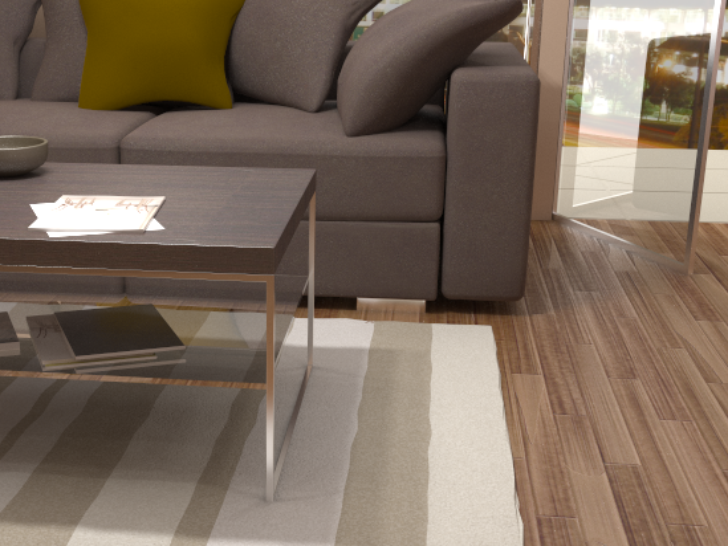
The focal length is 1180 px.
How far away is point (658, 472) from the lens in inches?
106

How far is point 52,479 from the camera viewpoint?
8.25ft

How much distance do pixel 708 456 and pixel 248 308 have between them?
3.72ft

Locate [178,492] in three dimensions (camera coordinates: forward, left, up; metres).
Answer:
(2.47, 0.40, -0.47)

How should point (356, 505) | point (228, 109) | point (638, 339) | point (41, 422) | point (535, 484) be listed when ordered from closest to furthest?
point (356, 505) → point (535, 484) → point (41, 422) → point (638, 339) → point (228, 109)

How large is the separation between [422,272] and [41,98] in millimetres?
1672

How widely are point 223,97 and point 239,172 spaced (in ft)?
3.90

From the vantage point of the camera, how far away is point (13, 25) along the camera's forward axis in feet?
14.9

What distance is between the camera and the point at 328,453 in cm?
269

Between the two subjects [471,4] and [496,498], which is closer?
[496,498]

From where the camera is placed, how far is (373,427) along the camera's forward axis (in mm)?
2860

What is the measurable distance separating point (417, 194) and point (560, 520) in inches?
57.5

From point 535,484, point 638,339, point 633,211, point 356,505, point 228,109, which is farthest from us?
point 633,211

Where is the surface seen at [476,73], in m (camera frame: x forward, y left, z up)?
(3.59, -0.33, 0.59)

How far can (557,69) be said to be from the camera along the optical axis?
4983 mm

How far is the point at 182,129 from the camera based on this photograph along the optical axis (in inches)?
149

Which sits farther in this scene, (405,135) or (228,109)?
(228,109)

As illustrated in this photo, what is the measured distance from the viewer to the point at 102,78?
412cm

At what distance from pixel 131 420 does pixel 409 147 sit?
1298 millimetres

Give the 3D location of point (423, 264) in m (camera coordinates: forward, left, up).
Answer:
(3.73, -0.18, 0.03)

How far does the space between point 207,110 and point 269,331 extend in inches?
78.4

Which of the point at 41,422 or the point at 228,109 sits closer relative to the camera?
the point at 41,422

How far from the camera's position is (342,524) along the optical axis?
236cm
